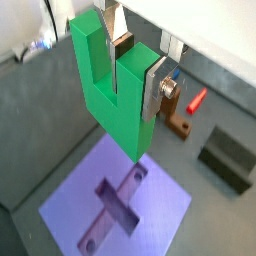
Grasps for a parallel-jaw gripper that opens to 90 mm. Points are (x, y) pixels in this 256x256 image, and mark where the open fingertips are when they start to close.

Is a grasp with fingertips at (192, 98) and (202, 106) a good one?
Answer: Yes

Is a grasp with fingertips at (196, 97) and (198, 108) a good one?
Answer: No

